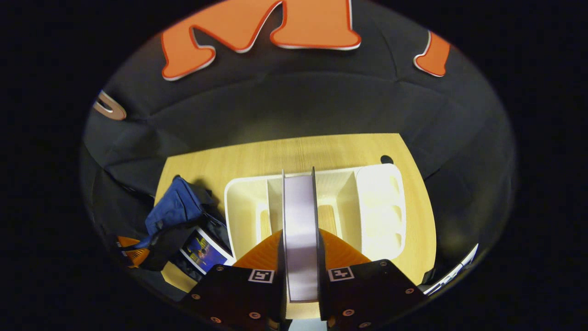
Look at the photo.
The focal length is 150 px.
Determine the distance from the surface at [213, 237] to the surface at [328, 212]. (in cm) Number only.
33.6
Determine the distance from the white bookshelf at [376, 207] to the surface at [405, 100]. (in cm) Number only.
36.0
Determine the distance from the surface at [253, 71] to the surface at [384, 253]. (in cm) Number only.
47.8
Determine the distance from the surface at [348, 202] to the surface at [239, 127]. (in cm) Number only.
36.8
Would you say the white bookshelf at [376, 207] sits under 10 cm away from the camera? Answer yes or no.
No.
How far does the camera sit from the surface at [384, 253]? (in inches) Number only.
8.3
